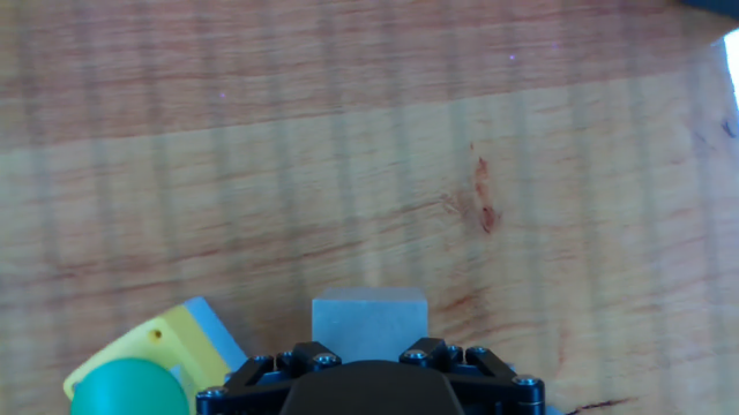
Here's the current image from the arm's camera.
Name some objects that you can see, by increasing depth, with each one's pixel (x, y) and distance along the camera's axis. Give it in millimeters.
1. green ball: [127, 386]; 266 mm
2. yellow and blue block: [162, 363]; 281 mm

